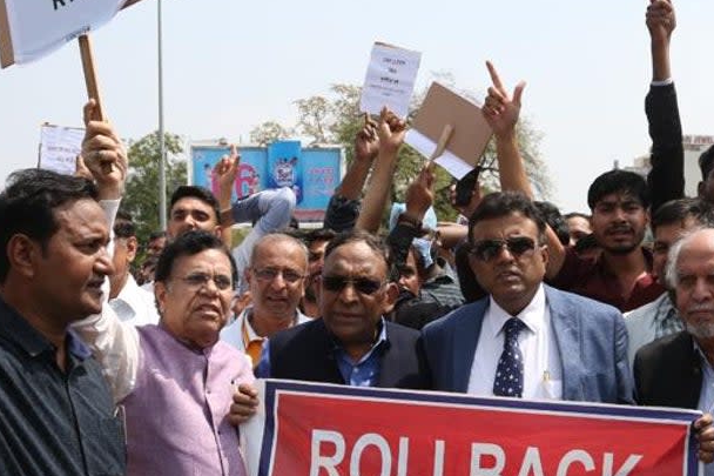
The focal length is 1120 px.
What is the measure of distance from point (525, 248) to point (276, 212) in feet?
11.1

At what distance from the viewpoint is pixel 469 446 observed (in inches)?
163

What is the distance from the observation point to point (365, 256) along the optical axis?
4.52 meters

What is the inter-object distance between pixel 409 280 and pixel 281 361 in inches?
107

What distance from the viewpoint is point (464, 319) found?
454 cm

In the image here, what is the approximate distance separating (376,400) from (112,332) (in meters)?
1.06

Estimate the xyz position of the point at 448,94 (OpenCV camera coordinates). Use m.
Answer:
(0.53, -0.84, 6.60)

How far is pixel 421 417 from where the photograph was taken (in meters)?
4.21

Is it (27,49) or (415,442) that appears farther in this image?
(27,49)

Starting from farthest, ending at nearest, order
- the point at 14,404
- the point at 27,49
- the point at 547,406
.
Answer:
the point at 27,49, the point at 547,406, the point at 14,404

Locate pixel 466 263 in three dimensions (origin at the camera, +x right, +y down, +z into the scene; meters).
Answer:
(0.52, 0.12, 5.31)

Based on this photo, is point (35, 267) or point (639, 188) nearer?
point (35, 267)

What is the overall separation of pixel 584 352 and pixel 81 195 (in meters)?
2.04

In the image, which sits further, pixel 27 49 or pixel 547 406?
pixel 27 49

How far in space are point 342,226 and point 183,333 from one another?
267 centimetres

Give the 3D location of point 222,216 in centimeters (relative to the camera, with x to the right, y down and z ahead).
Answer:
(-89, -14, 748)

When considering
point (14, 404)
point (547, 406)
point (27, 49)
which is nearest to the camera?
point (14, 404)

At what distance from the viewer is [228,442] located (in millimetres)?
4182

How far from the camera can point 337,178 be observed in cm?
2160

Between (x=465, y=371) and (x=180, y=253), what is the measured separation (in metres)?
1.23

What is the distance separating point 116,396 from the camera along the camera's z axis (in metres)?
3.91

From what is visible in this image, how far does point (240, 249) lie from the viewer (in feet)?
24.3

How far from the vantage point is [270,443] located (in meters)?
4.23
